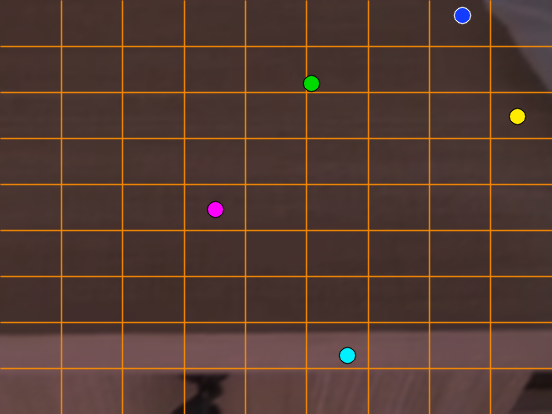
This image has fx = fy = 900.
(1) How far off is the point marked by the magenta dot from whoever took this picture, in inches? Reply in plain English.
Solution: The camera is 13.8 inches from the point marked by the magenta dot.
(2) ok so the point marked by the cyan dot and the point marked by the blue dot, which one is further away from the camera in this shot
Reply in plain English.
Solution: The point marked by the blue dot lies farther out.
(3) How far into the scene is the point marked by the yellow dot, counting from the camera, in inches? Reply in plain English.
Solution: I'd say 15.7 inches.
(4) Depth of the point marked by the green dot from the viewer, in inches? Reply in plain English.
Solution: Its depth is about 15.8 inches.
